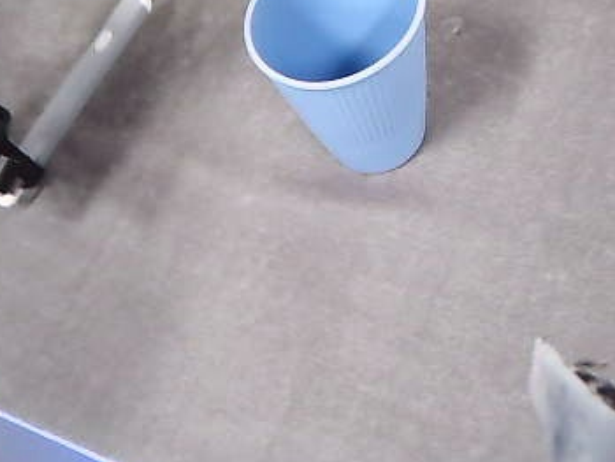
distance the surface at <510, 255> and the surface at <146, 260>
8.0 inches
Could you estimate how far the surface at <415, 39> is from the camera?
13.5 inches
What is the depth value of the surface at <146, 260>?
17.9 inches
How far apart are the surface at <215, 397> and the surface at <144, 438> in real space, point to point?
1.7 inches
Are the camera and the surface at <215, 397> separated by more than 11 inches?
yes
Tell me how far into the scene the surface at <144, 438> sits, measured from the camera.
16.3 inches
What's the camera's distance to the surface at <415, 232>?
16.5 inches
